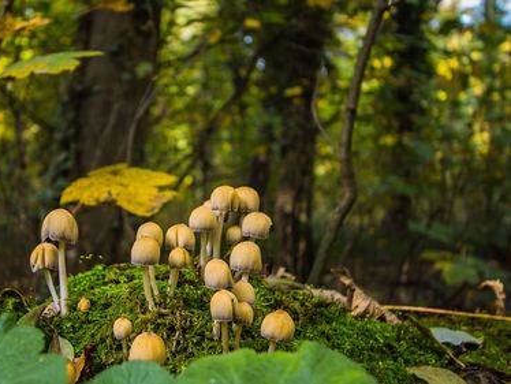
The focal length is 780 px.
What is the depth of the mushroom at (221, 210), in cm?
50.3
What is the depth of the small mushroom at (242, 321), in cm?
45.3
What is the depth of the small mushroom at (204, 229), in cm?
50.2
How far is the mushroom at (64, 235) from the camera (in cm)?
49.0
